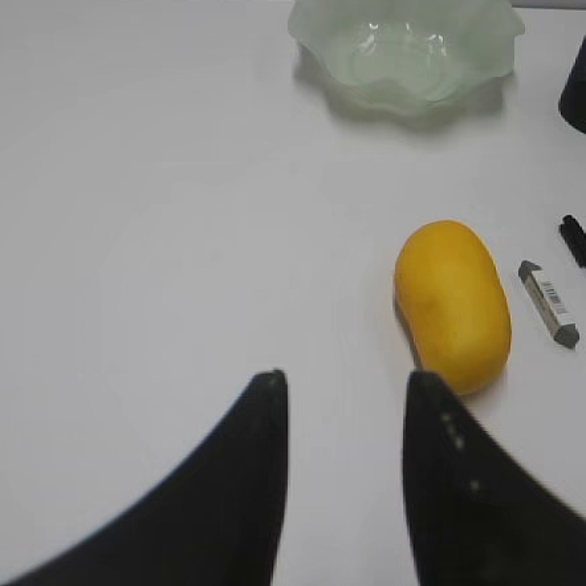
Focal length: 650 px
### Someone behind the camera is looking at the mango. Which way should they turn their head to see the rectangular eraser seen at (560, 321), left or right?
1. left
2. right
2.

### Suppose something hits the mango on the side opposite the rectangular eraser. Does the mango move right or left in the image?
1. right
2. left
1.

